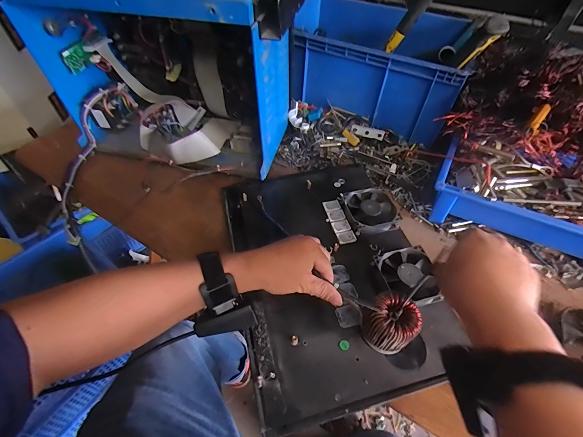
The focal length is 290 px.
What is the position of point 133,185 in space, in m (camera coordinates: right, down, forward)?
(-0.294, -0.061, 0.541)

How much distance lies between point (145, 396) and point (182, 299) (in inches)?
11.66

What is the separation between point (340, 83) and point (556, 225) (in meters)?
0.466

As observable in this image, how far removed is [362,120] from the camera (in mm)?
656

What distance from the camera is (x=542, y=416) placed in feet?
0.591

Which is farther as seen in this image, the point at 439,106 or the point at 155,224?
the point at 439,106

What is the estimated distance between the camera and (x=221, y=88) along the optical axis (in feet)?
1.942

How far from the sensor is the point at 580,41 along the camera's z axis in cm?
69.5

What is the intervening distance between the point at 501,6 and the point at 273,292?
926 millimetres

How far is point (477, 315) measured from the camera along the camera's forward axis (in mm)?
237

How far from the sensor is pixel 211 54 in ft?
1.728

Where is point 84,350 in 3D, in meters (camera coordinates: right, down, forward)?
(-0.181, 0.116, 0.255)

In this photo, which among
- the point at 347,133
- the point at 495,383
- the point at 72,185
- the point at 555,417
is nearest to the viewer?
the point at 555,417

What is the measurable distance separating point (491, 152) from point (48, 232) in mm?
1192

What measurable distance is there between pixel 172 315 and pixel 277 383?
0.491ft

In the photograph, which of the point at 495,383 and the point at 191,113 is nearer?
the point at 495,383

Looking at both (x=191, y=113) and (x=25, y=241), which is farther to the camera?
(x=25, y=241)

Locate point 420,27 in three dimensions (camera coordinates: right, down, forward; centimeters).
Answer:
(27.6, -40.7, 62.1)

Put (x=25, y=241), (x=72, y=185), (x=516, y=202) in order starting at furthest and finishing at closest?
(x=25, y=241) > (x=72, y=185) > (x=516, y=202)

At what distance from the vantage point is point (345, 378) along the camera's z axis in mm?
347

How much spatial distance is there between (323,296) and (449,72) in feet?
1.520

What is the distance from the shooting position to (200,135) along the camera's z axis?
0.514m

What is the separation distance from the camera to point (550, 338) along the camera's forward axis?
21.8 centimetres
